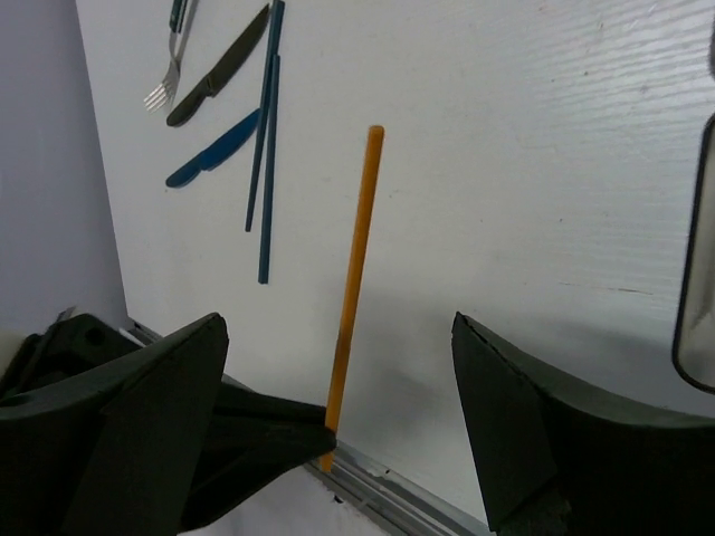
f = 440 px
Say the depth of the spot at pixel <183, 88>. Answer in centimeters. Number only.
44.7
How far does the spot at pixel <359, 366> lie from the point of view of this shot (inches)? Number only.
12.7
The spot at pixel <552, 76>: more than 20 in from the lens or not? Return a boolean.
False
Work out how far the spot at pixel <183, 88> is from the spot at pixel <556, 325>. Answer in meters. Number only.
0.423
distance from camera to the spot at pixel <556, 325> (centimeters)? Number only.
20.9
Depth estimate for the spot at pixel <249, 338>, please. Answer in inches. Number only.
17.3
